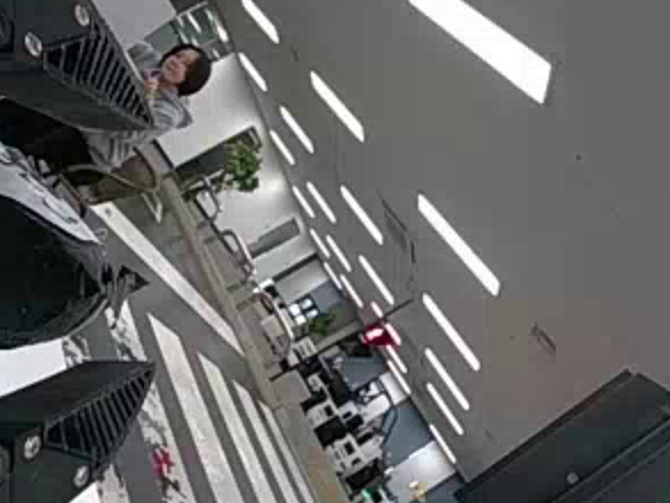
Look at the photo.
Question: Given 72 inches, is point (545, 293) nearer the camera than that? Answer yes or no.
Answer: No

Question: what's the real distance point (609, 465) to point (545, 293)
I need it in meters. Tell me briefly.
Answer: A straight line from point (609, 465) to point (545, 293) would be 2.585 meters long.

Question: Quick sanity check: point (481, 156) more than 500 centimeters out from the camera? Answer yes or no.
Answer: No

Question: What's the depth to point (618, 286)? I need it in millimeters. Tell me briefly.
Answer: The camera sees point (618, 286) at a depth of 2941 millimeters.

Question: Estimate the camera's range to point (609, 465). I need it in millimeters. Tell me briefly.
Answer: The distance from the camera to point (609, 465) is 1384 millimeters.

